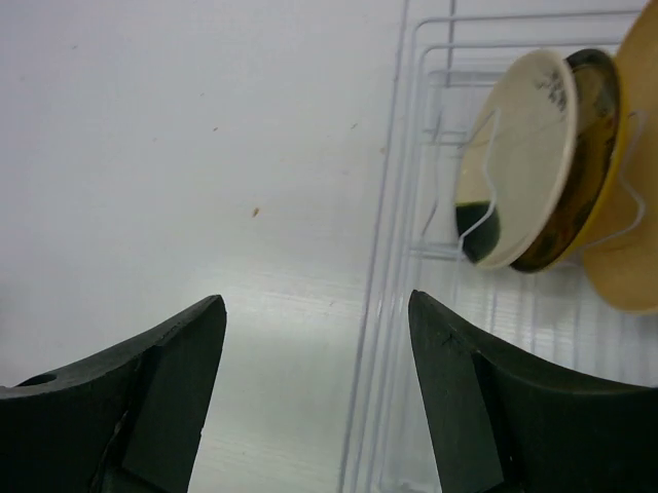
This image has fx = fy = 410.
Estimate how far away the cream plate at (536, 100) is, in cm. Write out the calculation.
Actual size ≈ 14.2 cm
Edges: (480, 266), (554, 53)
Size in the image = √((554 − 480)² + (266 − 53)²) = 225 px
Distance = focal length × actual size ÷ size in the image = 410 × 14.2 ÷ 225 = 25.9 cm
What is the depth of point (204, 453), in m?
0.364
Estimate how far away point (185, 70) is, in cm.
47.8
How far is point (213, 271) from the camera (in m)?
0.406
